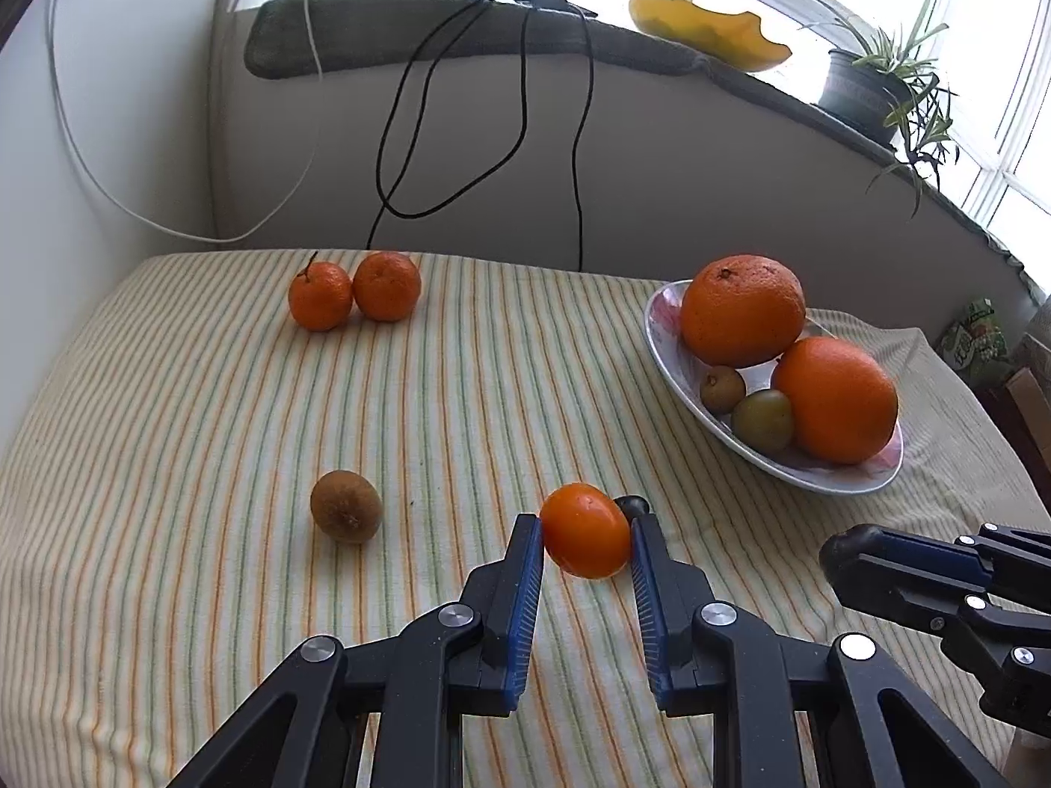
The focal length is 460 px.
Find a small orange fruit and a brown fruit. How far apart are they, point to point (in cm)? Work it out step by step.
Small orange fruit: at (584, 532), depth ≈ 11.9 cm
Brown fruit: at (345, 507), depth ≈ 13.6 cm
Difference in the image plane ≈ 8.0 cm
Depth difference = 13.6 − 11.9 = 1.7 cm
Straight-line distance = √(difference in the image plane² + depth difference²) = √(8.0² + 1.7²) = 8.2 cm
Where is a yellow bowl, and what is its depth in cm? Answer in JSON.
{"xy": [708, 28], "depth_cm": 32.2}
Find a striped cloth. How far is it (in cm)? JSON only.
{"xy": [222, 436], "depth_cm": 15.4}
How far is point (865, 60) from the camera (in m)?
0.360
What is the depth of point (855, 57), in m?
0.394
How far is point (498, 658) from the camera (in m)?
0.072
